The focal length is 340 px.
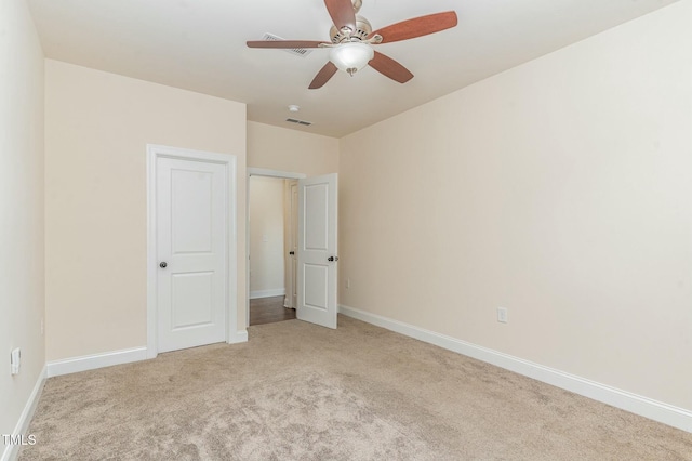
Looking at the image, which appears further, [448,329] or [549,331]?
[448,329]

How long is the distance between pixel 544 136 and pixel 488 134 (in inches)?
21.3

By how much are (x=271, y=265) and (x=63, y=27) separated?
481 centimetres

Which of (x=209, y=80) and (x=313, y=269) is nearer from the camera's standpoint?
(x=209, y=80)

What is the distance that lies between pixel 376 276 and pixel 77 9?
12.8 feet

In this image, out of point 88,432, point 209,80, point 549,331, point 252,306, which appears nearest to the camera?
point 88,432

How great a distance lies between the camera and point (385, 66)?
7.50 ft

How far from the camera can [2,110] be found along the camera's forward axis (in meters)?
1.73

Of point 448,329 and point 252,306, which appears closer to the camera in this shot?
point 448,329

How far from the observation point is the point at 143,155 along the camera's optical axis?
3348 mm

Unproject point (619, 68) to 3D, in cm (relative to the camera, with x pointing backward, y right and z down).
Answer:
(-245, 199, -118)

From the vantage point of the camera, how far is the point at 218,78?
3266 millimetres

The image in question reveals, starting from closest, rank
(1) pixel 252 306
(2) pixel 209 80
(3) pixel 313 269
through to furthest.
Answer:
(2) pixel 209 80, (3) pixel 313 269, (1) pixel 252 306

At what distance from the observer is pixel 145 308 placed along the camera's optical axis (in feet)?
11.0

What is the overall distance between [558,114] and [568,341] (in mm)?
1845

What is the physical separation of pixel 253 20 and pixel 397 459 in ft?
9.61

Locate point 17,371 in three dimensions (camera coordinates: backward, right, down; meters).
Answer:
(-1.93, -1.89, 0.81)

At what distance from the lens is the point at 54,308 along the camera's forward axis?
9.63 feet

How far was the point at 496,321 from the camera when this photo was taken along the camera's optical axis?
126 inches

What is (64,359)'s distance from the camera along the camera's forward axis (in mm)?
2951

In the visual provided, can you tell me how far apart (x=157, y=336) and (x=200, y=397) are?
1230mm

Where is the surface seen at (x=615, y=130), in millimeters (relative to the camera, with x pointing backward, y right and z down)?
(-2465, 1979, -734)

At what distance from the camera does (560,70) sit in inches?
108
